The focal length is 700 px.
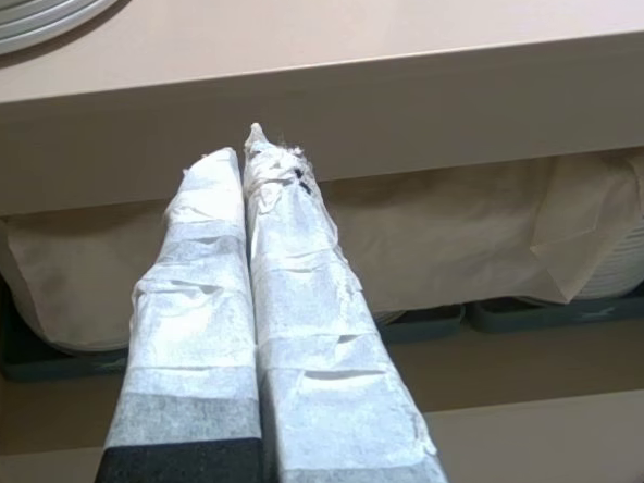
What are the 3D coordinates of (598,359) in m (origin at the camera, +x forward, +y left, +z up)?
(0.832, -0.292, -0.126)

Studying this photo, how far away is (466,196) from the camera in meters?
0.667

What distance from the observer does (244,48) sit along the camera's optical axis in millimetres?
382

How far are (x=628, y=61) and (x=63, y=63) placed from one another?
12.50 inches

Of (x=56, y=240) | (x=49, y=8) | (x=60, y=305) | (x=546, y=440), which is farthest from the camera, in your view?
(x=546, y=440)

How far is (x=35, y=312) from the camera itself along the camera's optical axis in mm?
678

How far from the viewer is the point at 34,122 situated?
0.360 meters

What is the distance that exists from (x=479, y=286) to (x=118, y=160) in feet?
1.504

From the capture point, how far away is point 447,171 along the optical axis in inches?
26.15

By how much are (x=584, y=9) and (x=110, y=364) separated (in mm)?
569

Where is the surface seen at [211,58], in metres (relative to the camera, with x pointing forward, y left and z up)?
(0.376, 0.061, 0.101)

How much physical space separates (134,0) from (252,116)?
10.7 cm

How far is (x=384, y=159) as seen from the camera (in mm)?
453

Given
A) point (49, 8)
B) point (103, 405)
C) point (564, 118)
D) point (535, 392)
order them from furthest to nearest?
point (535, 392)
point (103, 405)
point (564, 118)
point (49, 8)

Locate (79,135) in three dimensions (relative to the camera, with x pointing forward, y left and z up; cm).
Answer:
(37.5, 13.7, 6.0)

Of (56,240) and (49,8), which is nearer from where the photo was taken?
(49,8)

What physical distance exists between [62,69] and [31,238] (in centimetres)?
27.6

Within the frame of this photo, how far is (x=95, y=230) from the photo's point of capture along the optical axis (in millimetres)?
602

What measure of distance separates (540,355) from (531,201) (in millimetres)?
221

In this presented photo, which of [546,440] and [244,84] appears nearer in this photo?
[244,84]

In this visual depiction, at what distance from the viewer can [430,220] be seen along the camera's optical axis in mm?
666

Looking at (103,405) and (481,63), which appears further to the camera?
(103,405)

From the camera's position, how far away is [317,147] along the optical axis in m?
0.428
